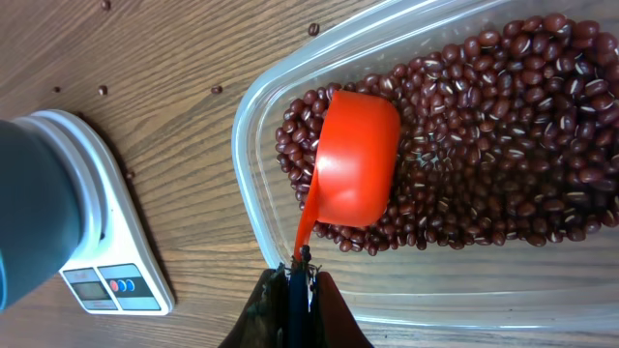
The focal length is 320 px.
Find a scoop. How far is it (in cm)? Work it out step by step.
Location: (346, 201)
Opposite edges: (313, 172), (389, 190)
Size in the image = √((389 − 313)² + (190 − 172)²) = 78 px
Physical size ≈ 3.4 cm
Depth = focal length × physical size ÷ size in the image = 320 × 3.4 ÷ 78 = 13.9 cm
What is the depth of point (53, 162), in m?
0.25
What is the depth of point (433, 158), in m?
0.15
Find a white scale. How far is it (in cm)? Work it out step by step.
Location: (110, 272)
Opposite edges: (44, 110), (128, 315)
Size in the image = √((128 − 44)² + (315 − 110)²) = 222 px
Physical size ≈ 21.7 cm
Depth = focal length × physical size ÷ size in the image = 320 × 21.7 ÷ 222 = 31.3 cm
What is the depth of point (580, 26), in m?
0.11
